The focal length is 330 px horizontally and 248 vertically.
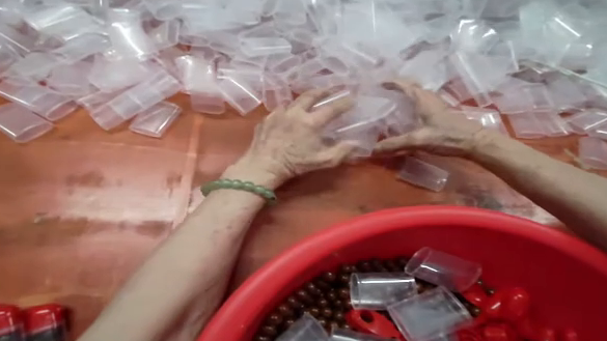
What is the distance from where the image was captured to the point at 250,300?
180mm

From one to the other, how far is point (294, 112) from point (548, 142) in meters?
0.363

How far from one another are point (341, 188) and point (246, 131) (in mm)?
137

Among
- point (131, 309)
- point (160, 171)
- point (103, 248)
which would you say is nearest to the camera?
point (131, 309)

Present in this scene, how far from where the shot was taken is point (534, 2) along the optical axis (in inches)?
18.43

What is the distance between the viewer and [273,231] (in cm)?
32.3

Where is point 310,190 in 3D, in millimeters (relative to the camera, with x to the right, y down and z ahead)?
(6, 28, 353)

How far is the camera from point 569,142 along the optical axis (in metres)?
0.462

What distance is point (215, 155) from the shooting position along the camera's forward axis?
0.357 meters

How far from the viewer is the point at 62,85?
34.7 cm

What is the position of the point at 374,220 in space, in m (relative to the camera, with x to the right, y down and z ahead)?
(0.044, 0.042, 0.212)

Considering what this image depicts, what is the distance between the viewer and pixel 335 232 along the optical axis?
0.204 m

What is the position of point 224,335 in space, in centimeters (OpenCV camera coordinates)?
(-4.1, 11.2, 17.1)

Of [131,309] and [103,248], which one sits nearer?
[131,309]

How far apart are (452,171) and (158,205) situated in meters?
0.331

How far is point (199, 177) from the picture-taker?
33.9cm

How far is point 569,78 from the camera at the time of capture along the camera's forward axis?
0.466 meters

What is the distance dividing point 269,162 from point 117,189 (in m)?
0.157

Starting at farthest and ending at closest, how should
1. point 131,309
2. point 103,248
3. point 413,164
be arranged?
point 413,164
point 103,248
point 131,309

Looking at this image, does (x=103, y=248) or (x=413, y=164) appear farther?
(x=413, y=164)

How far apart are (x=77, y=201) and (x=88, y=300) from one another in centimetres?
11.4

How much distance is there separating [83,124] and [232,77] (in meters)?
0.176
